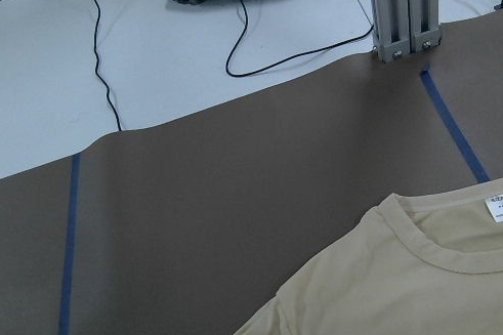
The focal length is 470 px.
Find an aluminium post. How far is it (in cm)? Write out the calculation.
Pixel: (406, 7)
Edge pixels: (373, 9), (439, 7)
Span in pixels = √((439 − 373)² + (9 − 7)²) = 66 px
True span ≈ 6.7 cm
Depth = focal length × true span ÷ span in pixels = 470 × 6.7 ÷ 66 = 47.7 cm
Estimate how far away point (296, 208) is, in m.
0.441
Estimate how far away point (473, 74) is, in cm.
48.0
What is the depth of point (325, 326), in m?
0.372
